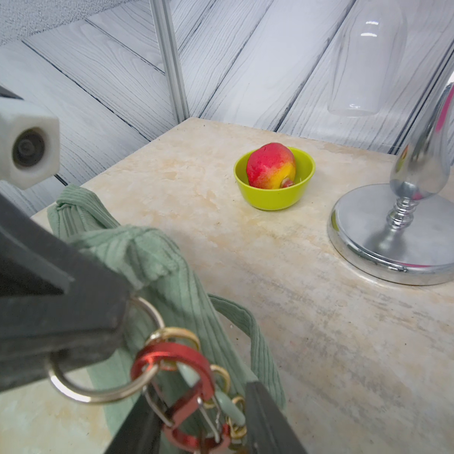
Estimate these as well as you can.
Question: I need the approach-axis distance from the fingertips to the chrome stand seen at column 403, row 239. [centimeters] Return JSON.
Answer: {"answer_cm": 18.3}

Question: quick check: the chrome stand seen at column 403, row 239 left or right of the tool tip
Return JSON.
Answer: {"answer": "right"}

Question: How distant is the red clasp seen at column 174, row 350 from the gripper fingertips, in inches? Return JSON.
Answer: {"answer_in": 1.2}

